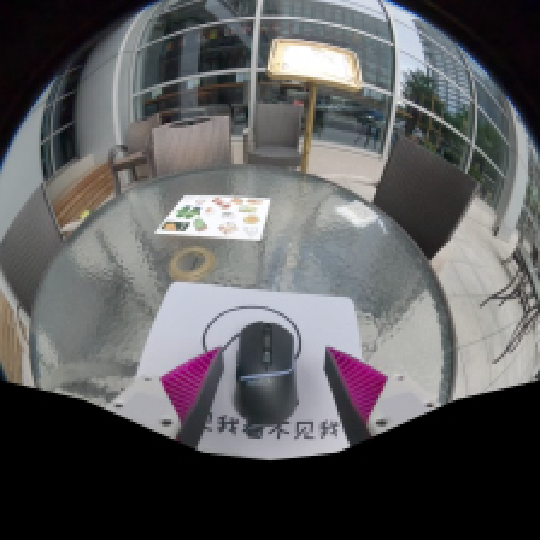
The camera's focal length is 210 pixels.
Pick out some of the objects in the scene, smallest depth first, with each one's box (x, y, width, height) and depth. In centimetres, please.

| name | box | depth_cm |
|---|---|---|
| black computer mouse | [234, 323, 65, 104] | 17.3 |
| white mouse pad | [137, 282, 225, 176] | 23.2 |
| white sticker sheet | [157, 195, 113, 46] | 40.9 |
| gray wicker chair | [374, 135, 106, 125] | 76.2 |
| gray wicker chair | [147, 116, 84, 62] | 106.0 |
| gray wicker chair | [243, 104, 61, 62] | 197.0 |
| gray wicker chair | [108, 113, 54, 82] | 198.5 |

